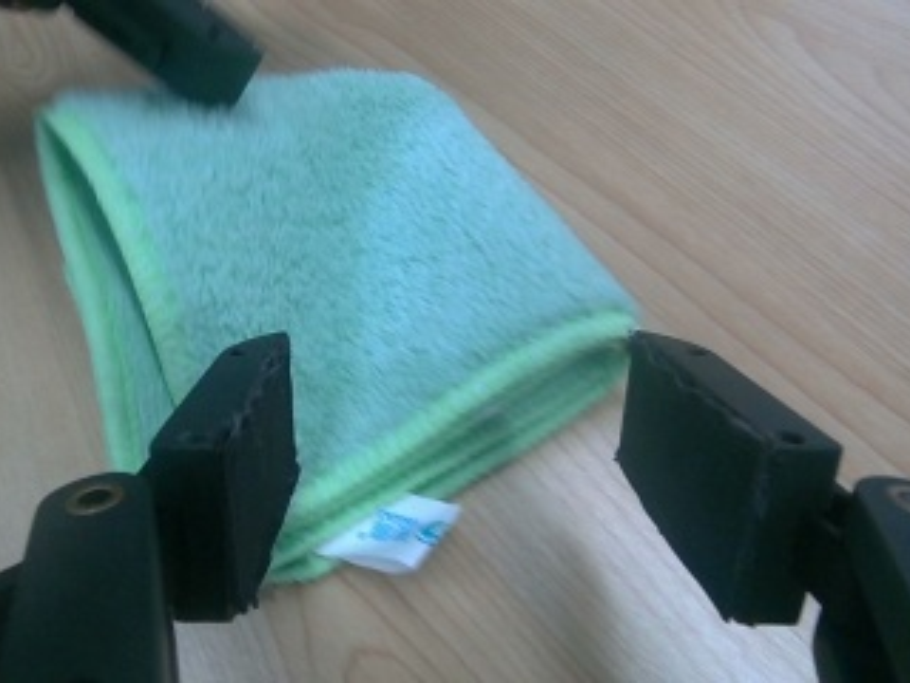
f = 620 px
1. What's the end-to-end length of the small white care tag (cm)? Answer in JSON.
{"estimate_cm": 2.4}
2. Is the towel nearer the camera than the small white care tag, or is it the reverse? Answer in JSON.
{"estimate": "small white care tag"}
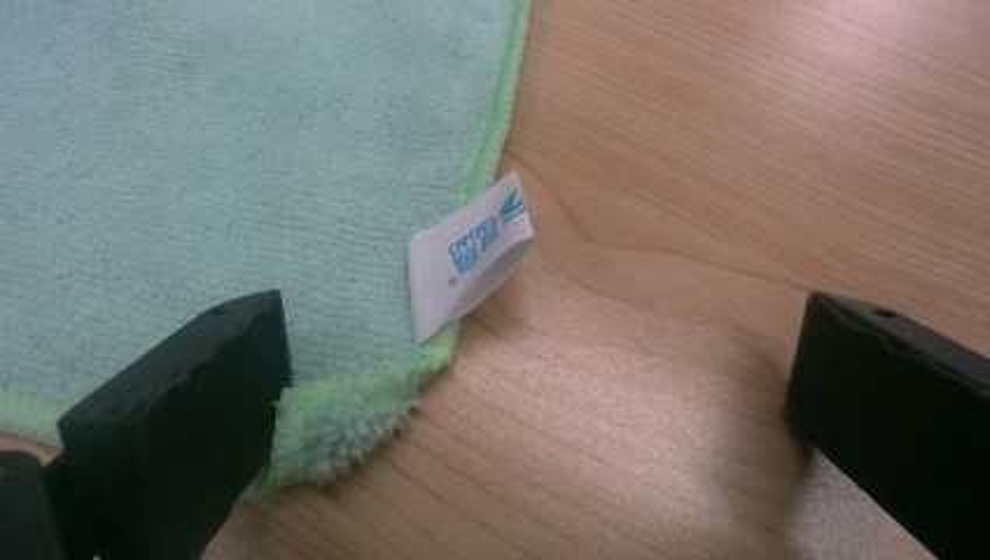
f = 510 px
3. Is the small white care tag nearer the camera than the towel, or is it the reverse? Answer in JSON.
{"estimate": "small white care tag"}
